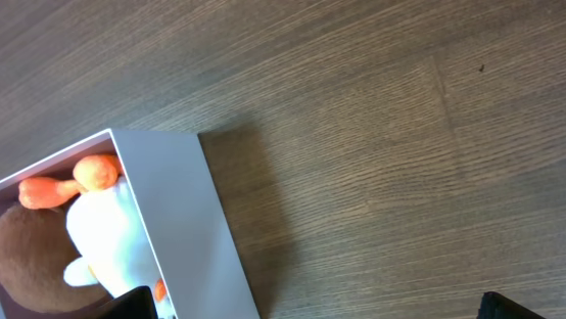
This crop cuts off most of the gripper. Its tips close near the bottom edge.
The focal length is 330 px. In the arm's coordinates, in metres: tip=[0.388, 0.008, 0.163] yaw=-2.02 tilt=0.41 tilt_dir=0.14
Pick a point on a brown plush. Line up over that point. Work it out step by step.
Brown plush: at (37, 251)
Where the gripper would land: (375, 207)
Offset right in the picture ≈ -0.261 m
Offset up in the picture ≈ -0.035 m
Picture right, in the arm's axes = (cos(yaw), sin(yaw)) = (cos(-2.02), sin(-2.02)) = (-0.434, -0.901)
Picture up, in the arm's axes = (-sin(yaw), cos(yaw)) = (0.901, -0.434)
Move = offset right · picture right + offset up · picture up = -0.261 · (-0.434, -0.901) + (-0.035) · (0.901, -0.434) = (0.082, 0.250) m
Goal = tip + move = (0.388, 0.008) + (0.082, 0.250) = (0.470, 0.258) m
Distance to move = √(0.082² + 0.250²) = 0.263 m
Already lined up (within 0.02 m)? 0.263 ≥ 0.02, so no
